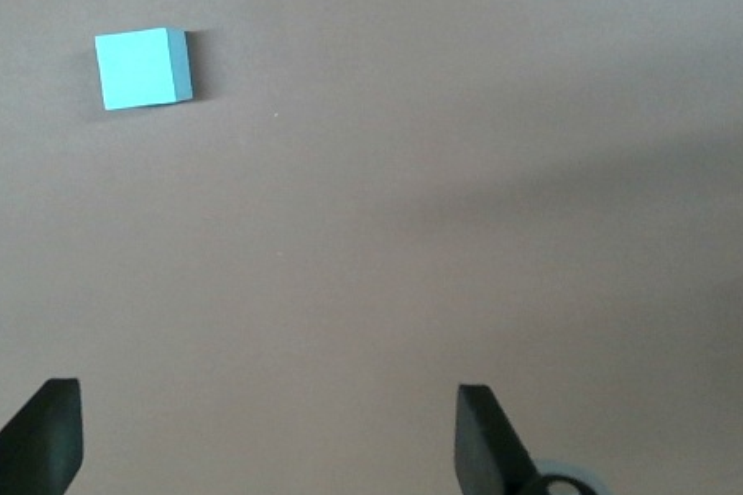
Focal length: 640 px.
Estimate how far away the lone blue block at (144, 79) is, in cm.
49.2
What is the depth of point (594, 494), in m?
0.10
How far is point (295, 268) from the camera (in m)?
0.59
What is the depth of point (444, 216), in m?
0.57
